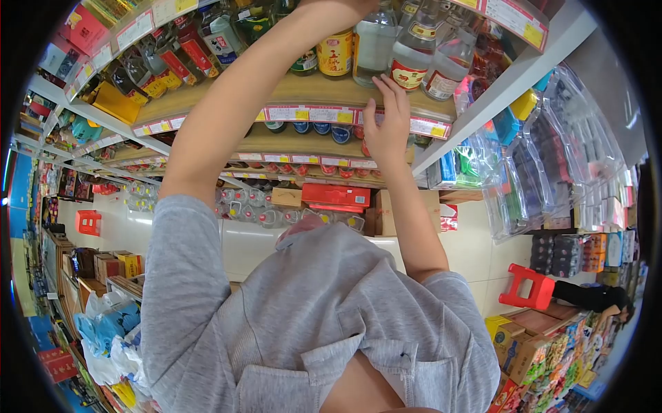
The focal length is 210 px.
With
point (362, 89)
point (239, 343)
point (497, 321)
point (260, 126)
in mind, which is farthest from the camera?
point (497, 321)

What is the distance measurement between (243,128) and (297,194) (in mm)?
1069

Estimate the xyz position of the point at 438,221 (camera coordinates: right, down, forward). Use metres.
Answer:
(0.522, 0.048, 0.923)

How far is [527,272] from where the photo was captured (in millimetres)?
1487

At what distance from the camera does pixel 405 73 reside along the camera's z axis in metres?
0.30

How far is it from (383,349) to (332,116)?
0.39 meters

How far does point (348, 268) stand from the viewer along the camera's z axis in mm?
385

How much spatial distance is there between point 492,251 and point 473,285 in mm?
372

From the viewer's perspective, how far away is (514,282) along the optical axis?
151.6 centimetres

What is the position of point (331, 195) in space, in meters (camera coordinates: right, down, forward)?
(0.011, -0.083, 1.092)

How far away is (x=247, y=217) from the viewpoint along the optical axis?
1.48 m

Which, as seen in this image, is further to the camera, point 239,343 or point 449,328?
point 449,328

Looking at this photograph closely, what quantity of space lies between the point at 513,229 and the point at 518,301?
7.451ft

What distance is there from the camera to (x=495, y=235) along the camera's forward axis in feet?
1.21

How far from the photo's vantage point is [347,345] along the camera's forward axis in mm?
170

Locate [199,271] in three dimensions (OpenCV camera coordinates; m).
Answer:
(-0.130, 0.060, 0.180)

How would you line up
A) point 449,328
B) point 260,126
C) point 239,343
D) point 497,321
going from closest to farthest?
point 239,343 < point 449,328 < point 260,126 < point 497,321

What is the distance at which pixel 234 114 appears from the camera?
18.8cm

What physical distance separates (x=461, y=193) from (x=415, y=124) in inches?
28.53

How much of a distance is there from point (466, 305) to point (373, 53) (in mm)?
568

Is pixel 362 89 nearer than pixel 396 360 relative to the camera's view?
No

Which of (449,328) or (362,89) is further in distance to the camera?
(362,89)

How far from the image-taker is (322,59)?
0.32 m
